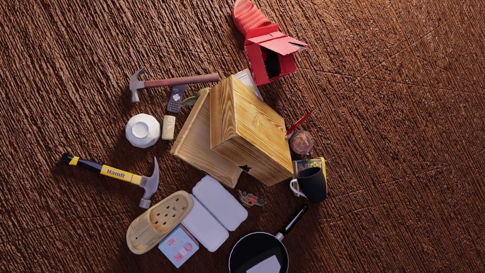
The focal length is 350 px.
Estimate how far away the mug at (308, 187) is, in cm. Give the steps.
Opposite edges: (289, 185), (326, 185)
Physical span ≈ 12.0 cm
Span in the image = 326 − 289 = 37 px
Depth = focal length × physical span ÷ span in the image = 350 × 12.0 ÷ 37 = 113.5 cm
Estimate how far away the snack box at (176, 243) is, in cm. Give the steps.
Opposite edges: (167, 257), (191, 234)
Physical span ≈ 10.9 cm
Span in the image = √((191 − 167)² + (257 − 234)²) = 33 px
Depth = focal length × physical span ÷ span in the image = 350 × 10.9 ÷ 33 = 115.6 cm
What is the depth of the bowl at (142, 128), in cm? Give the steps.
Opposite edges: (125, 130), (160, 130)
Physical span ≈ 11.7 cm
Span in the image = 160 − 125 = 35 px
Depth = focal length × physical span ÷ span in the image = 350 × 11.7 ÷ 35 = 117.0 cm
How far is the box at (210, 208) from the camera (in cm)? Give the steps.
Opposite edges: (193, 187), (235, 229)
Physical span ≈ 20.3 cm
Span in the image = √((235 − 193)² + (229 − 187)²) = 59 px
Depth = focal length × physical span ÷ span in the image = 350 × 20.3 ÷ 59 = 120.4 cm
